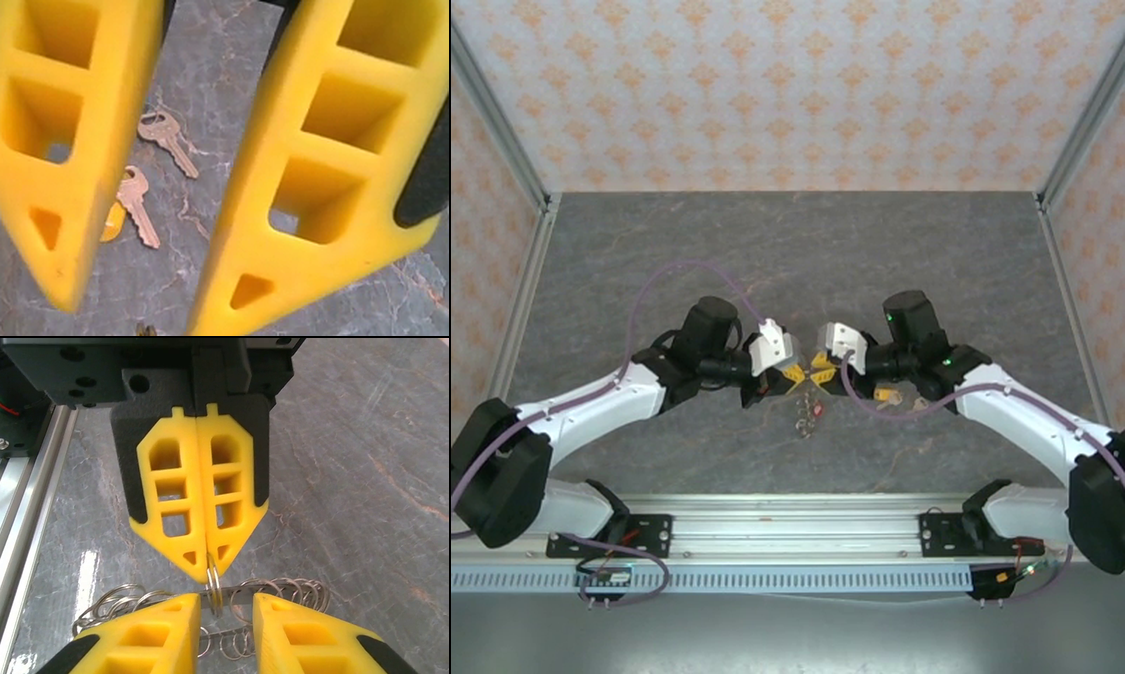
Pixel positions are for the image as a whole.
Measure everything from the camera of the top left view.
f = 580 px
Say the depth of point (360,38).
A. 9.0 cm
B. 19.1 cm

A

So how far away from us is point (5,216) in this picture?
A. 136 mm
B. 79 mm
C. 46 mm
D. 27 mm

B

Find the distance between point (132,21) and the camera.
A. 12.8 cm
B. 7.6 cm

B

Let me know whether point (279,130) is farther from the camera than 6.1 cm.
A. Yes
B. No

A

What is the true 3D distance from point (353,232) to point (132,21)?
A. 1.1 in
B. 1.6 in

B

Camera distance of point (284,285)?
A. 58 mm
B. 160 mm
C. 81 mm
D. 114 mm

C

